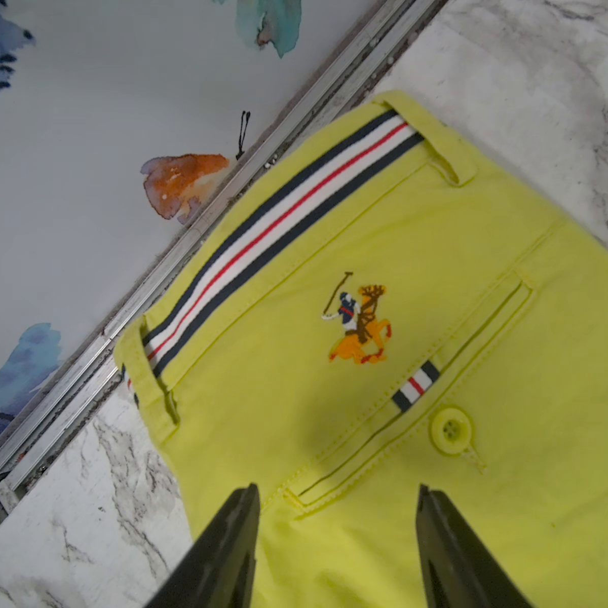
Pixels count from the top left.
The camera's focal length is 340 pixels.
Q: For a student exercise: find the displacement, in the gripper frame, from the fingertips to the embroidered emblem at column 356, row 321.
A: 1.1 cm right, 1.2 cm up and 7.8 cm forward, gripper frame.
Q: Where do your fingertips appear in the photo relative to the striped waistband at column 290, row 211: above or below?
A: In the photo, the fingertips are below the striped waistband at column 290, row 211.
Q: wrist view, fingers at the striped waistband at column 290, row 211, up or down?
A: Go up to aim at the striped waistband at column 290, row 211.
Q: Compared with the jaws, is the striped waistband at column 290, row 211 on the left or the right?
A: I'd say left.
